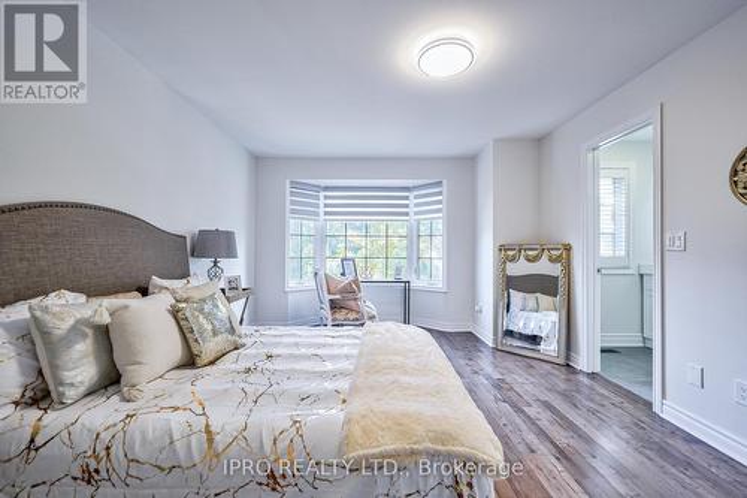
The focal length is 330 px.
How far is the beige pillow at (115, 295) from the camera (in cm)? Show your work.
Endpoints: (88, 297), (142, 294)
Actual size ≈ 32.0 cm
Size in pixels = sqrt((142 - 88)^2 + (297 - 294)^2) = 54 px
Depth = focal length * actual size / size in pixels = 330 * 32.0 / 54 = 195.6 cm
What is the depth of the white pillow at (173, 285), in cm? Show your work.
Endpoints: (148, 287), (197, 281)
Actual size ≈ 33.6 cm
Size in pixels = sqrt((197 - 148)^2 + (287 - 281)^2) = 49 px
Depth = focal length * actual size / size in pixels = 330 * 33.6 / 49 = 226.3 cm
